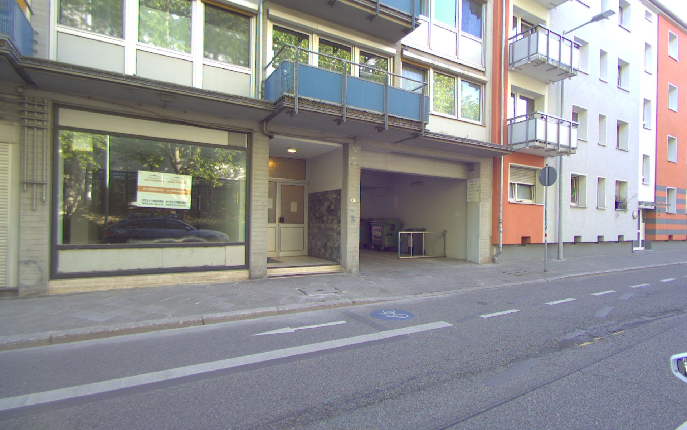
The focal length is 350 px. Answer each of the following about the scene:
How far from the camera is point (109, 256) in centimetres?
687

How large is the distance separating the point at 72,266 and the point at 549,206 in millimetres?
15140

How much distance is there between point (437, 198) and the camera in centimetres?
1397

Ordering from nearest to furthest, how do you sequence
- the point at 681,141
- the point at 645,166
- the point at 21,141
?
the point at 21,141
the point at 645,166
the point at 681,141

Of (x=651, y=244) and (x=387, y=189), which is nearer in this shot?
(x=387, y=189)

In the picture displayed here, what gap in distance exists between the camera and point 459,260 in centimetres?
1192

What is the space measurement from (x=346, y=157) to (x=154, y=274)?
5244 millimetres

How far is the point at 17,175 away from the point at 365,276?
7.12 meters

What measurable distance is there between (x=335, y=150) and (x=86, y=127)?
5.65 m

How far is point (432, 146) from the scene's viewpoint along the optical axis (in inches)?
431

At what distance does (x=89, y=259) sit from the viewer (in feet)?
22.0

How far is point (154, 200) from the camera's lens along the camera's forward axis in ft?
23.8

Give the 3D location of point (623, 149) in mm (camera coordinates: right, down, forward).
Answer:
(13440, -3170, 17087)

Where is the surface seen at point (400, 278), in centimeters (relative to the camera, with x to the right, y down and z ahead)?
(136, 147, 884)

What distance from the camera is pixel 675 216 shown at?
20440 mm

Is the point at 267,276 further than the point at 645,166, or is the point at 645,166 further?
the point at 645,166

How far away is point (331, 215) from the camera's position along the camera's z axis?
1004cm

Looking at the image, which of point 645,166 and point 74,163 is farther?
point 645,166

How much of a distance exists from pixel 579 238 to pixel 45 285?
18099 millimetres

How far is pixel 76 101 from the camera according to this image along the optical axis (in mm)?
6545

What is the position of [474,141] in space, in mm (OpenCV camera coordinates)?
(3838, -2194, 10516)

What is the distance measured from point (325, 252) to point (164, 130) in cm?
514

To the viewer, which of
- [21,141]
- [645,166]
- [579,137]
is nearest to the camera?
[21,141]
